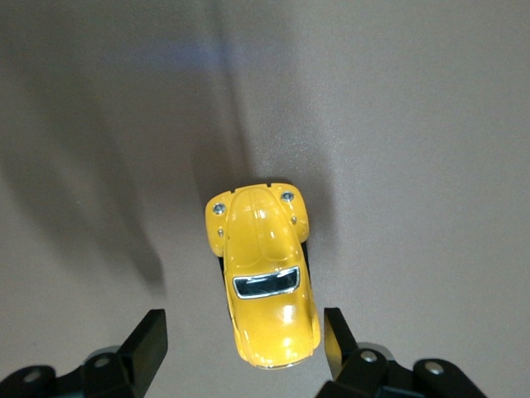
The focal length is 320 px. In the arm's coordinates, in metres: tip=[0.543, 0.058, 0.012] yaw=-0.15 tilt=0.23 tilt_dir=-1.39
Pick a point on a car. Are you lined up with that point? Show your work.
Car: pixel (257, 223)
Going straight down, the gripper lands at: (245, 317)
Offset right in the picture ≈ 0.006 m
Offset up in the picture ≈ 0.053 m
Picture right, in the arm's axes = (cos(yaw), sin(yaw)) = (cos(-0.15), sin(-0.15)) = (0.989, -0.149)
Picture up, in the arm's axes = (-sin(yaw), cos(yaw)) = (0.149, 0.989)
Move = offset right × picture right + offset up × picture up = 0.006 × (0.989, -0.149) + 0.053 × (0.149, 0.989) = (0.014, 0.052) m
Target = tip + move = (0.543, 0.058) + (0.014, 0.052) = (0.557, 0.110) m
Length of the move = √(0.014² + 0.052²) = 0.054 m
Lined up (within 0.02 m)? 0.054 ≥ 0.02, so no
